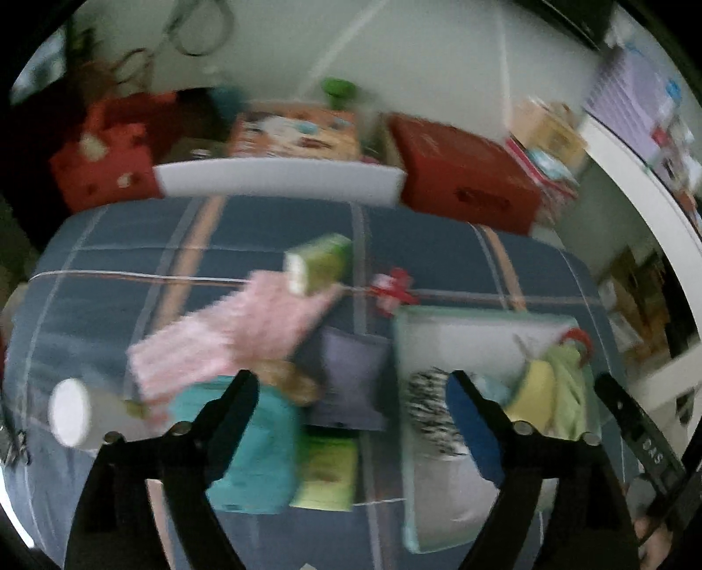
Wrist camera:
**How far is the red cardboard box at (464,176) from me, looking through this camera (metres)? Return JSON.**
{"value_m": 0.437}

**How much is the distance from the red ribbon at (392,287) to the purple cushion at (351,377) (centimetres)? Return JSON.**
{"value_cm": 10.5}

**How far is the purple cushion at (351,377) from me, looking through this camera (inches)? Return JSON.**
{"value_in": 8.7}

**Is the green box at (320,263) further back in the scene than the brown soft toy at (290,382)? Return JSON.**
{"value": true}

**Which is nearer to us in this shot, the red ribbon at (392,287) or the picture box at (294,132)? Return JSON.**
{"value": "red ribbon"}

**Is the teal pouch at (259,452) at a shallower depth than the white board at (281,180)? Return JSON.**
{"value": true}

